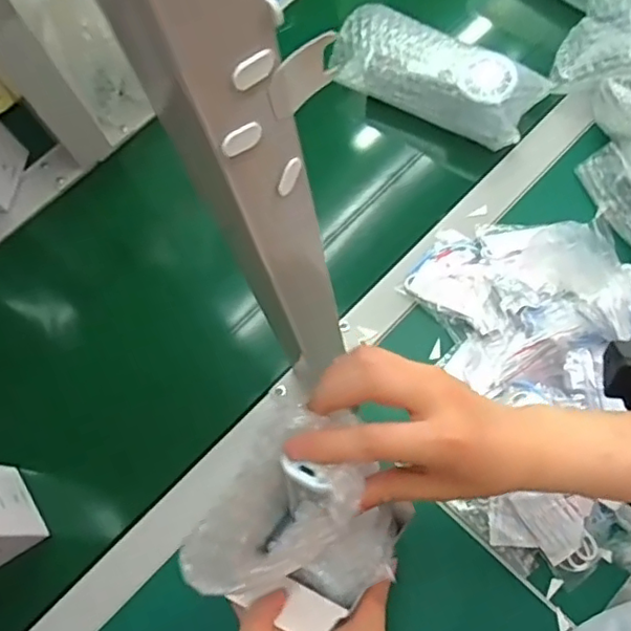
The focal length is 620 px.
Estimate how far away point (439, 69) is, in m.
0.602
